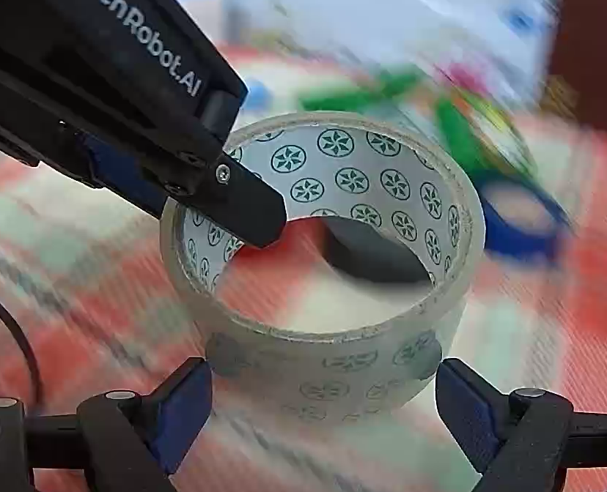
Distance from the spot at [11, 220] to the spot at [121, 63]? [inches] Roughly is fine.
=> 10in
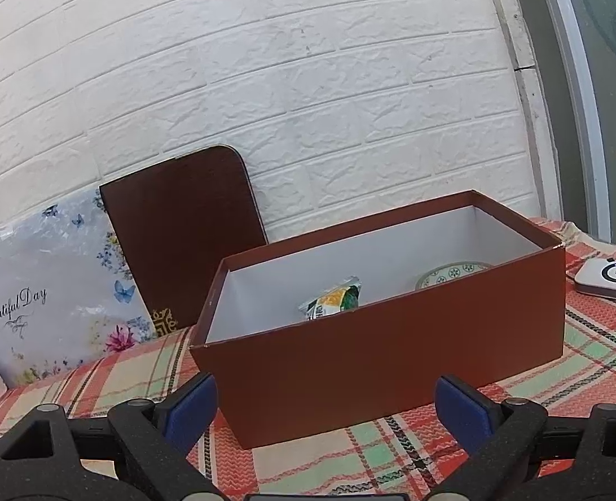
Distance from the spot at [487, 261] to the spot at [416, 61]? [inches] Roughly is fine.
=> 14in
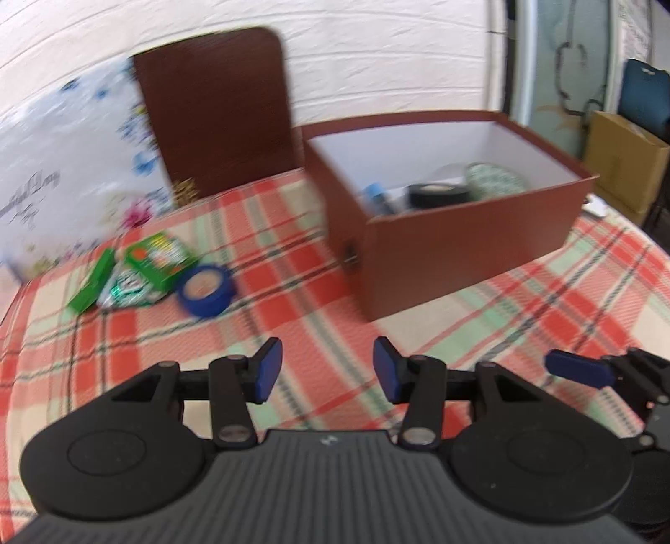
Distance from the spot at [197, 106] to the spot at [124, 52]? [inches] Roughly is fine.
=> 6in
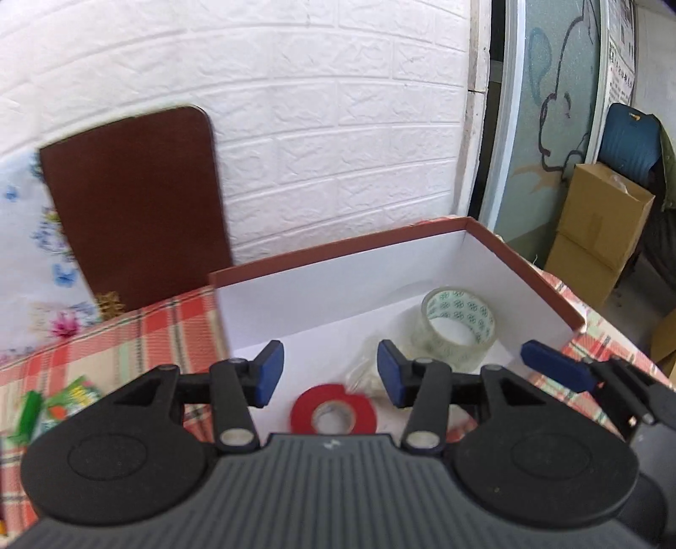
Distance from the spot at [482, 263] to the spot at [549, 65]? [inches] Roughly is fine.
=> 29in
